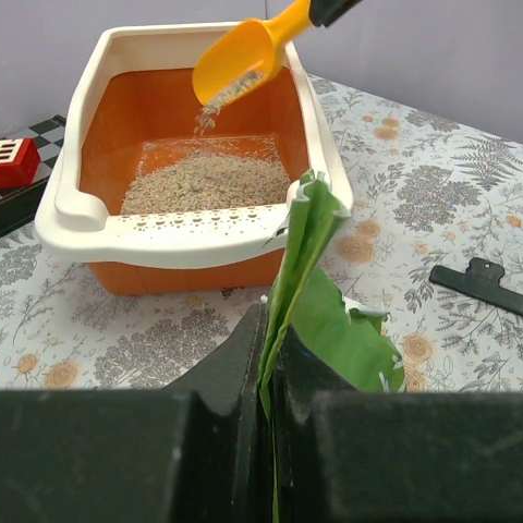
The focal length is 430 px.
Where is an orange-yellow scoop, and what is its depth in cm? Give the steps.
Pixel: (253, 46)
Edges: (238, 24), (271, 79)
Apparent size = √((271 - 238)² + (79 - 24)²) = 64 px
Physical size ≈ 6.4 cm
Depth = focal length × physical size / apparent size = 430 × 6.4 / 64 = 43.0 cm
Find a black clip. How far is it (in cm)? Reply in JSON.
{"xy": [478, 282], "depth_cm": 45.0}
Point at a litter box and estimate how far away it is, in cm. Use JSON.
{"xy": [134, 109], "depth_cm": 61.8}
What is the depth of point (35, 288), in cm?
46.3
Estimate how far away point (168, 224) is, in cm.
36.6
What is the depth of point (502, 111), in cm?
70.2
